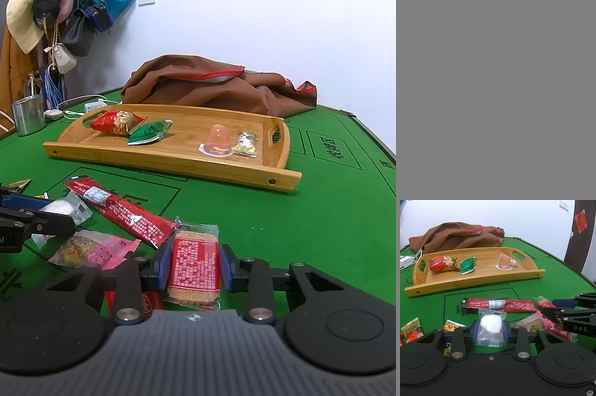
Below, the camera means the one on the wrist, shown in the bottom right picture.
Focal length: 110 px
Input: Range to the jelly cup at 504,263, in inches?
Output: about 12.7 in
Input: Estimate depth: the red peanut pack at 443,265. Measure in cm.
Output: about 27.4 cm
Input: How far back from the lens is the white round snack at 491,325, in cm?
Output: about 14.5 cm
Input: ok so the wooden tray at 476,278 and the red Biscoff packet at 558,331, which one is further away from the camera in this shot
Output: the wooden tray
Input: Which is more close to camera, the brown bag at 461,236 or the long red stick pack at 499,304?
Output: the long red stick pack
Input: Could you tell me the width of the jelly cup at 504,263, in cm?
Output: about 3.7 cm
